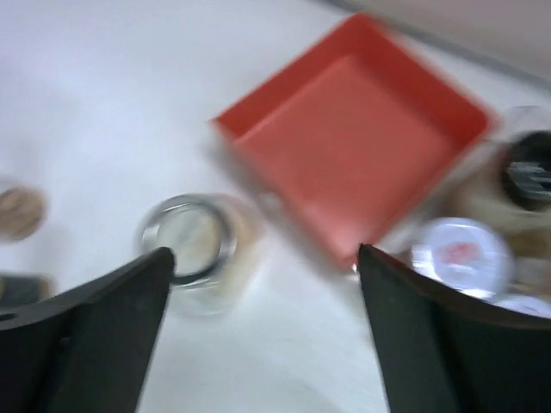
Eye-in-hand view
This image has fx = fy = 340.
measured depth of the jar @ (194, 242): 248 mm
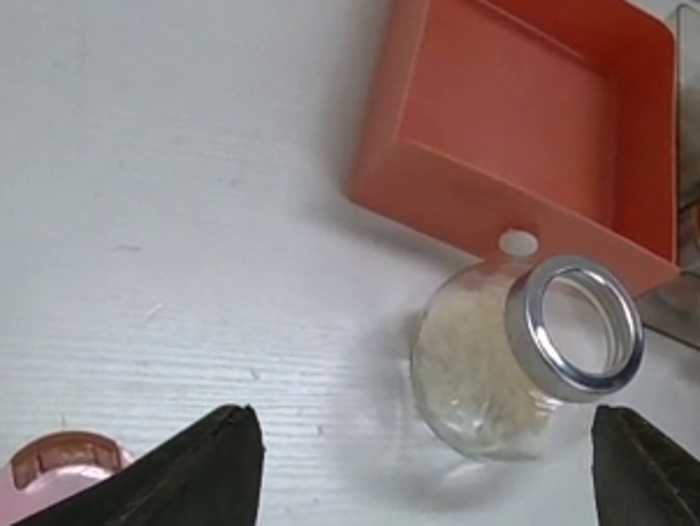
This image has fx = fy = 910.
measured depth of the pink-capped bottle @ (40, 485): 273 mm
